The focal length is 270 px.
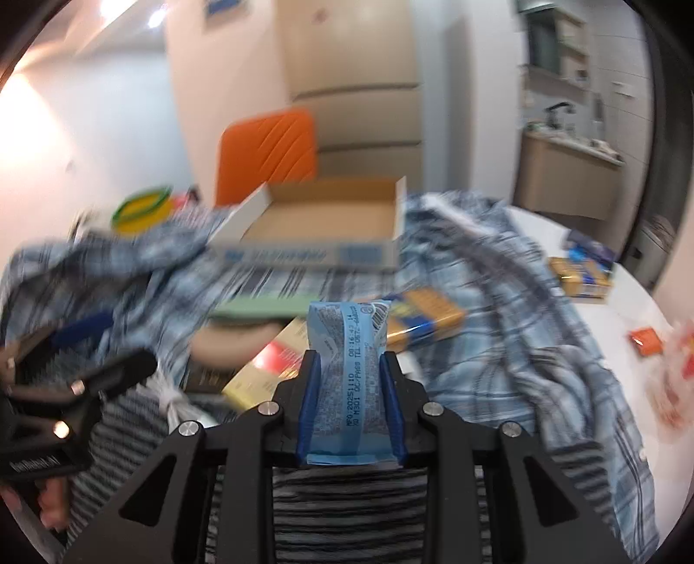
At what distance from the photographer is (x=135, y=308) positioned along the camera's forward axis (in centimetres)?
27.2

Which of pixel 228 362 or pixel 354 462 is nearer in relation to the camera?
pixel 354 462

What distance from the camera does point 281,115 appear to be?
56.7 cm

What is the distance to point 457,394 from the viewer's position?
170 mm

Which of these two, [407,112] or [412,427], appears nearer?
[412,427]

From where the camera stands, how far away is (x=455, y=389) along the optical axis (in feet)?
0.563

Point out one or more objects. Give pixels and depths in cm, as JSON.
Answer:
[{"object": "open cardboard box", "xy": [321, 217], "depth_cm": 39.7}, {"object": "soft blue snack packet", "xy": [347, 360], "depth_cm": 10.2}]

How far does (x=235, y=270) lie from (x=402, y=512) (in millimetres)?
315

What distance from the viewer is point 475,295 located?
0.788ft

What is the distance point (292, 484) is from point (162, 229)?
18.60 inches

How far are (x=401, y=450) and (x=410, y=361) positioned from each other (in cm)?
10.6

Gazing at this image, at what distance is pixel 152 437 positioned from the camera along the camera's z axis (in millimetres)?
121

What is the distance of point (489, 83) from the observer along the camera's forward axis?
2.491 ft

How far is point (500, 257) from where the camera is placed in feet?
0.788

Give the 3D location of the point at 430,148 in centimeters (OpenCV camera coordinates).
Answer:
(52.1, -87.4, 142.2)

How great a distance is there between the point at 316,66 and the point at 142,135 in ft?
8.818

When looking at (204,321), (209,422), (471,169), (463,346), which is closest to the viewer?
(209,422)

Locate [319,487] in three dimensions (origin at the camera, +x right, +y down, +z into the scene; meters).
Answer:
(-0.012, 0.092, 0.099)
